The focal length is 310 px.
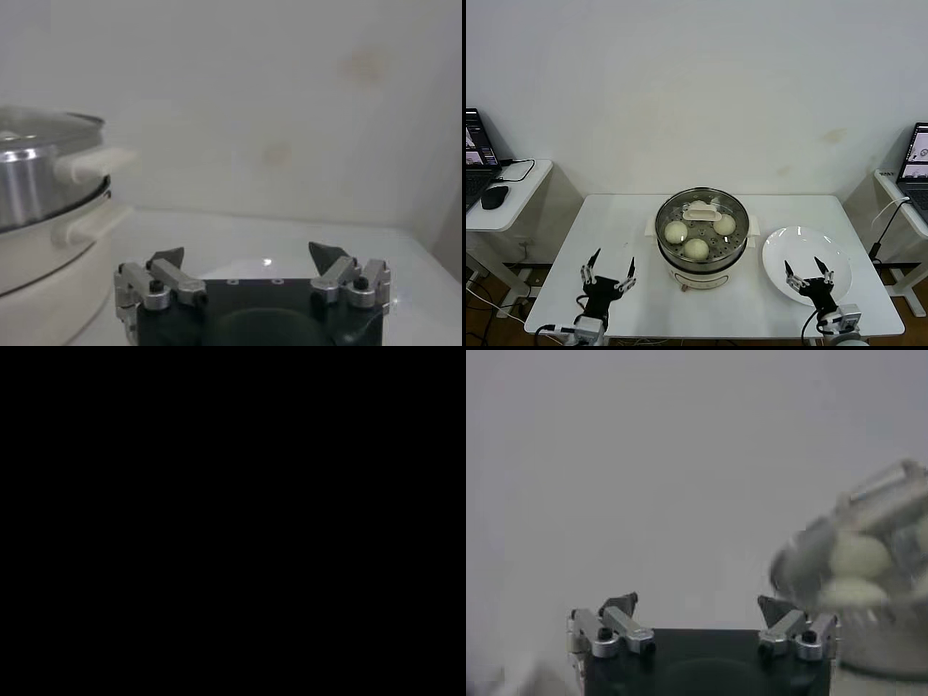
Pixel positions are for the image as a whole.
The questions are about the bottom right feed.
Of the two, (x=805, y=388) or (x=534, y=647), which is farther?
(x=534, y=647)

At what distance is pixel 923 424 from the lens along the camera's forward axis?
62.5 centimetres

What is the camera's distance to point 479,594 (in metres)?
0.636

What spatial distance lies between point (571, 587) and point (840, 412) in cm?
64.9

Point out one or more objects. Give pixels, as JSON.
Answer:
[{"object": "blurred steamer", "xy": [892, 594]}]

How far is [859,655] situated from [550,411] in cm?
63.2

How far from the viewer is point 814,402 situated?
606 millimetres

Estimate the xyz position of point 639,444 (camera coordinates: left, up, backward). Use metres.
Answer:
(0.115, 0.156, -0.612)

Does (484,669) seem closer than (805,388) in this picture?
No

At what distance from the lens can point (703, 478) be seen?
0.626 metres

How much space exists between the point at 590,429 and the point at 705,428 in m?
0.228

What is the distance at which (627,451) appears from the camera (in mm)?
613

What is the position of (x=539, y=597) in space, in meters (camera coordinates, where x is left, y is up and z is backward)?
(0.335, -0.157, -0.644)

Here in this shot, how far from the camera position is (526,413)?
1.941 feet

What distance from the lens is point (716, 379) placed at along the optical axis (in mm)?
593

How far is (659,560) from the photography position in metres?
0.646

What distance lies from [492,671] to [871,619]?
0.753 metres
